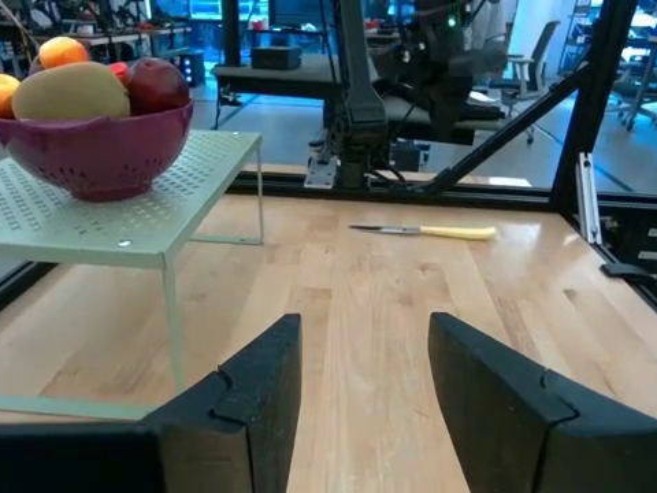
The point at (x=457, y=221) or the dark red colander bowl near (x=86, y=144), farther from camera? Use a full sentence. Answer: In this photo, of the point at (x=457, y=221) and the dark red colander bowl near (x=86, y=144), the more distant one is the point at (x=457, y=221).
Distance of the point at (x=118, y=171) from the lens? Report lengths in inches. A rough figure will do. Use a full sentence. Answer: The range from the camera to the point at (x=118, y=171) is 12 in.
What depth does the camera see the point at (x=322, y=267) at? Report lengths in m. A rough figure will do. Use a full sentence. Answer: Measured from the camera, the point at (x=322, y=267) is 0.57 m away.
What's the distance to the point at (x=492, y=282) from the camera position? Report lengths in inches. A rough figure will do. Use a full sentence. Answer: The point at (x=492, y=282) appears at a camera distance of 22 in.
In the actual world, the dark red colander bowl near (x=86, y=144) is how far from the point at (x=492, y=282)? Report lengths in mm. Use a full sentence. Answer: The segment joining the dark red colander bowl near (x=86, y=144) and the point at (x=492, y=282) has a length of 463 mm.
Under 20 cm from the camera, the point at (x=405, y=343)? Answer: No.
